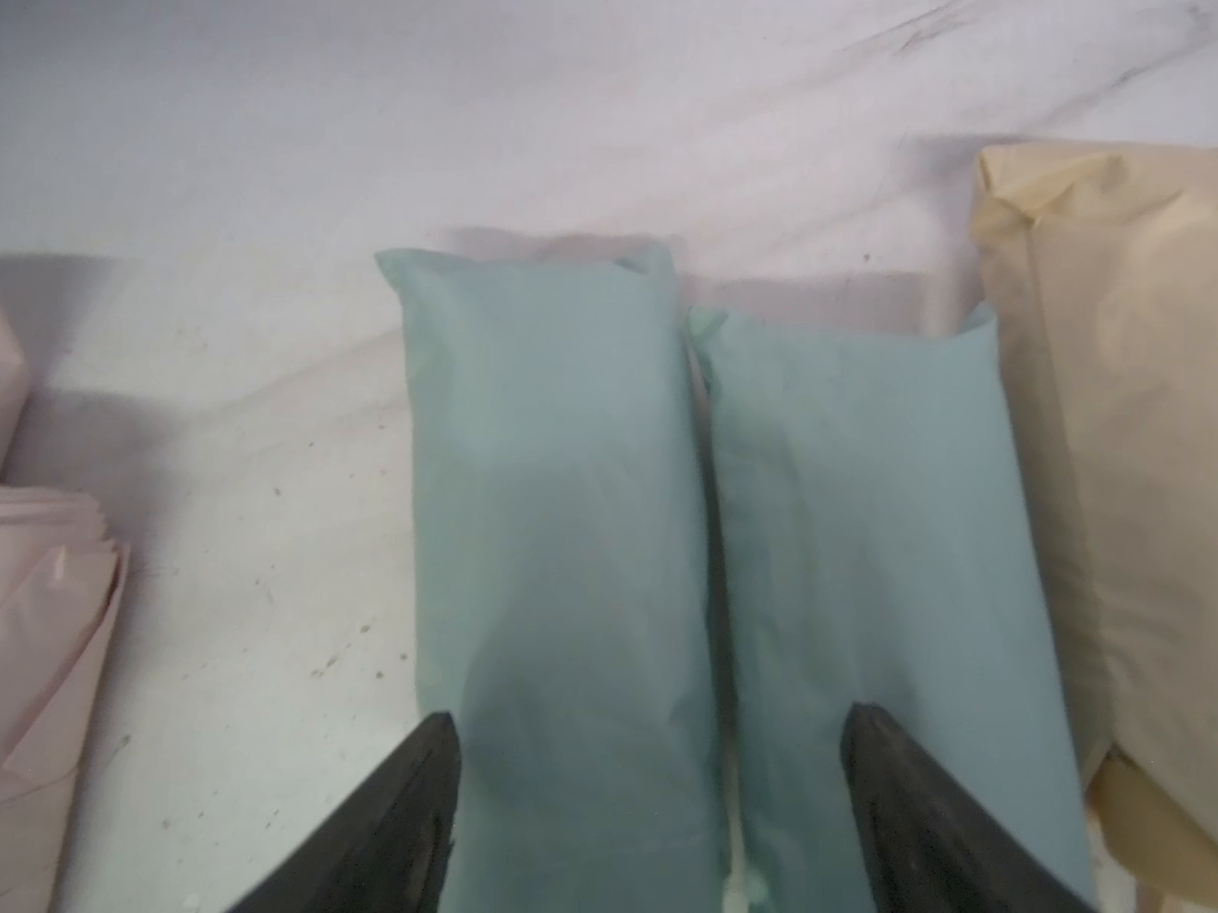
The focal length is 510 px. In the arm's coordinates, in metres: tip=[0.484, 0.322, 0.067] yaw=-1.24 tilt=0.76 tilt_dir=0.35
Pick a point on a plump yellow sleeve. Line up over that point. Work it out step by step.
Plump yellow sleeve: at (1163, 442)
Going straight down, the gripper lands at: (655, 733)
Error right in the picture ~ 0.114 m
Error up in the picture ~ 0.056 m
Picture right, in the arm's axes = (cos(yaw), sin(yaw)) = (cos(-1.24), sin(-1.24)) = (0.325, -0.946)
Picture up, in the arm's axes = (-sin(yaw), cos(yaw)) = (0.946, 0.325)
Move = error right * picture right + error up * picture up = 0.114 * (0.325, -0.946) + 0.056 * (0.946, 0.325) = (0.090, -0.090) m
Target = tip + move = (0.484, 0.322) + (0.090, -0.090) = (0.574, 0.232) m
Distance to move = sqrt(0.090**2 + (-0.090)**2) = 0.127 m
Lined up before the move (within 0.02 m)? 0.127 >= 0.02, so no
